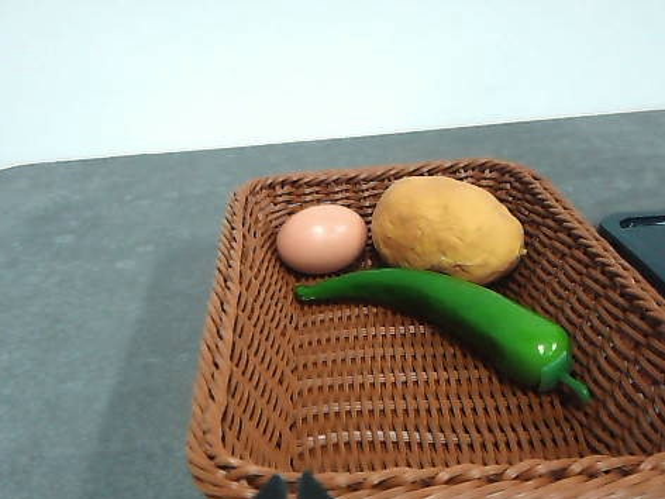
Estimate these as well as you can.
Query: Hey, how wide's the pale pink egg-like fruit seen at [320, 240] (inches)? A rough figure will do.
Result: 2 inches
Query: Estimate the camera's range to the pale pink egg-like fruit seen at [320, 240]. Answer in inches. A rough figure will do.
Result: 16 inches
Query: the depth at the wicker basket seen at [437, 451] (inches)? A rough figure will do.
Result: 11 inches
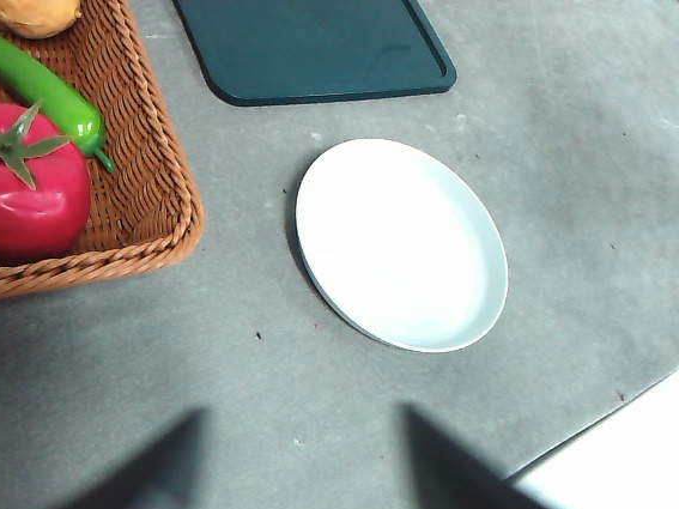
Query: Hey, how wide's the plate seen at [404, 252] (inches)? A rough figure will do.
Result: 7 inches
Query: Estimate the camera's range to the tomato seen at [1, 220]. Answer in inches. A rough figure will do.
Result: 10 inches
Query: the depth at the basket seen at [145, 222] (inches)? A rough figure will do.
Result: 13 inches
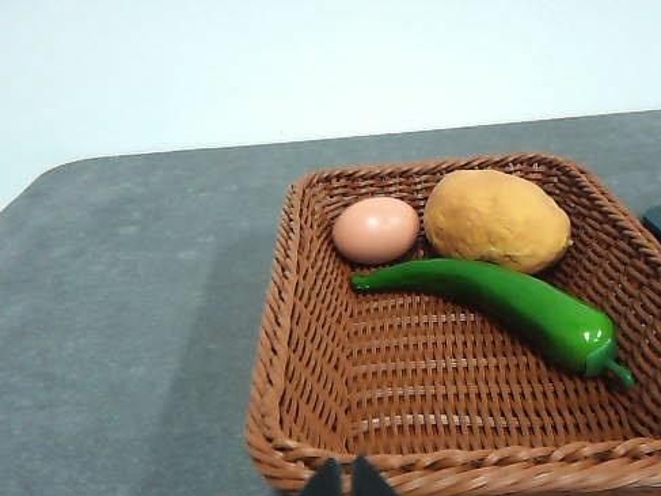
Query: Estimate the camera's range to the pale pink egg-like fruit seen at [378, 230]. Answer in inches. A rough figure will do.
Result: 16 inches
Query: the depth at the green pepper seen at [573, 333] (inches)? A rough figure will do.
Result: 11 inches
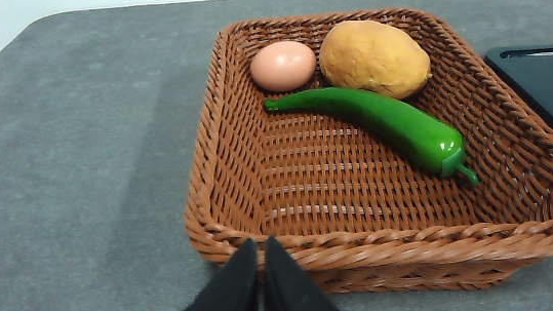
Query: Estimate the camera's range to the wicker basket seen at [366, 221]. Answer in inches. A rough figure will do.
Result: 11 inches
Query: the depth at the pale pink egg-like fruit seen at [284, 66] (inches)? A rough figure will do.
Result: 16 inches
